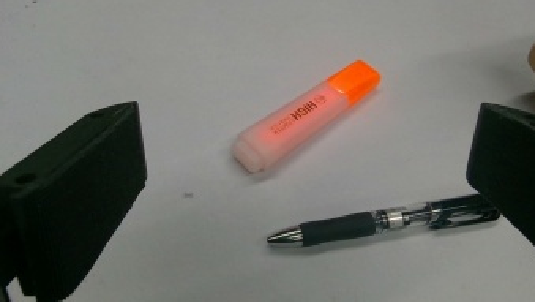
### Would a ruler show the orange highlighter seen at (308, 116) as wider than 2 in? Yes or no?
No.

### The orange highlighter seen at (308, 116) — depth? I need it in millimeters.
204 mm.

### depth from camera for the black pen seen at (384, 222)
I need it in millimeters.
176 mm.

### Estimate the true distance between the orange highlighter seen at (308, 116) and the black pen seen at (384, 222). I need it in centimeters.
7.1 cm.

